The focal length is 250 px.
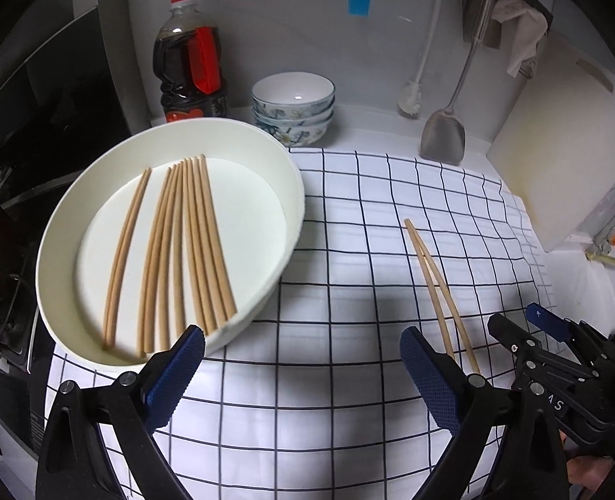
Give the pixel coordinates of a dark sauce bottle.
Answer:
[190, 62]

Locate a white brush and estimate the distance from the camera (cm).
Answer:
(410,98), 35.1 cm

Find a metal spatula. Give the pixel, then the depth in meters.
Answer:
(444,138), 0.333 meters

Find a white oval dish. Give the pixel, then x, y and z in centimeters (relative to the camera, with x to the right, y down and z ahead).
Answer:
[271,151], at (-3.7, -10.3, 24.1)

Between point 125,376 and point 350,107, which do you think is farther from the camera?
point 350,107

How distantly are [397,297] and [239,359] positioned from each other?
16.5cm

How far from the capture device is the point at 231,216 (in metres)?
0.246

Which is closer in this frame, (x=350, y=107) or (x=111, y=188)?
(x=111, y=188)

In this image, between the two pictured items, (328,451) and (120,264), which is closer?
(328,451)

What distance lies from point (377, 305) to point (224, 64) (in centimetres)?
41.2

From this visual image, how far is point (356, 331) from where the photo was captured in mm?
218

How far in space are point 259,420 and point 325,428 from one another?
5.5 cm

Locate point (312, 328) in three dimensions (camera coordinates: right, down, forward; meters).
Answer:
(0.004, 0.071, 0.216)

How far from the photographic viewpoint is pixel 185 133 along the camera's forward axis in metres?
0.266

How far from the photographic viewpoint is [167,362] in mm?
73

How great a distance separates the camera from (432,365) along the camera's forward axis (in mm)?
76

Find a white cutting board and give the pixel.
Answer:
[553,151]

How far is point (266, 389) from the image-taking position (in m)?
0.182

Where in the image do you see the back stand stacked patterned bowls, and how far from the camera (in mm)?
(293, 106), 266 mm

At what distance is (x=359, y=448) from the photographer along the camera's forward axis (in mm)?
157

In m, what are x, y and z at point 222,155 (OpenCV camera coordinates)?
(-0.109, -0.123, 0.290)

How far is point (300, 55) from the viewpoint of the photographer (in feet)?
0.989

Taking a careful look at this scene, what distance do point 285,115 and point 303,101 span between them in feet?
0.203
